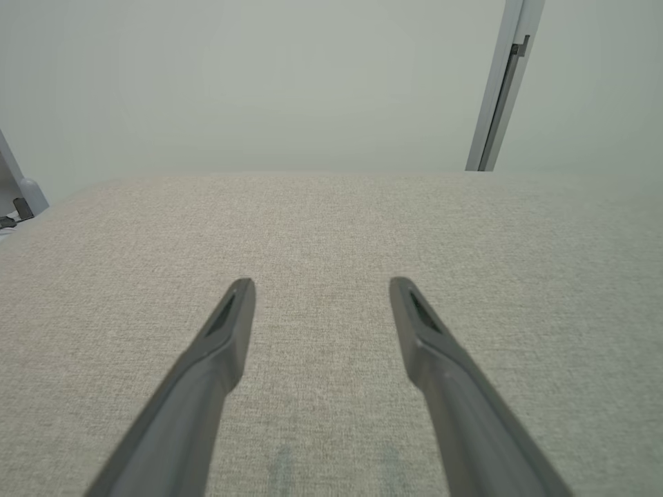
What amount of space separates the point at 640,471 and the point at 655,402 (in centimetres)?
4.1

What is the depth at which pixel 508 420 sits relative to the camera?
2.42 inches

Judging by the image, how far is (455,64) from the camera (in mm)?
568

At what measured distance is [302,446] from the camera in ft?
0.519

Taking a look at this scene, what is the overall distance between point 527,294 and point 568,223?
116 millimetres

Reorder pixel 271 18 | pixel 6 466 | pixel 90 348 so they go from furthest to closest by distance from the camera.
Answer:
pixel 271 18 > pixel 90 348 > pixel 6 466

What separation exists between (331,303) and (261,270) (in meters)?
0.061

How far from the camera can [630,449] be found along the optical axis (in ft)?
0.505

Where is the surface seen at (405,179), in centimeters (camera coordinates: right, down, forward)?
(8.6, -8.0, 39.6)

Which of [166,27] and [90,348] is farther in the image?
[166,27]

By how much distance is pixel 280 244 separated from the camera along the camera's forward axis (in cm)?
27.7

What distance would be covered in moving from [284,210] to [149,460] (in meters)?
0.280

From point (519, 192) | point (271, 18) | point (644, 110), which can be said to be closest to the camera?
point (519, 192)

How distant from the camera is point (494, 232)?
0.286 m

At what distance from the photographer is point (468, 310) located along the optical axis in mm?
217

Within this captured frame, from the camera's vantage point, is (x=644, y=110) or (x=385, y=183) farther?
(x=644, y=110)

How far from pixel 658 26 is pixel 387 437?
75.6cm

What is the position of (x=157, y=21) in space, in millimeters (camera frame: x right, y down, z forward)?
(-271, -354, 508)

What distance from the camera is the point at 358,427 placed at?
6.45 inches

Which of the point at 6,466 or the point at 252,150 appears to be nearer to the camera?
the point at 6,466

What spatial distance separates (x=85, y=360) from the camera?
193 millimetres

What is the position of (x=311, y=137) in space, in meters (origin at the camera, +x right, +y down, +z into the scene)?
(-0.039, -0.209, 0.636)

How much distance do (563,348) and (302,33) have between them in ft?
1.807
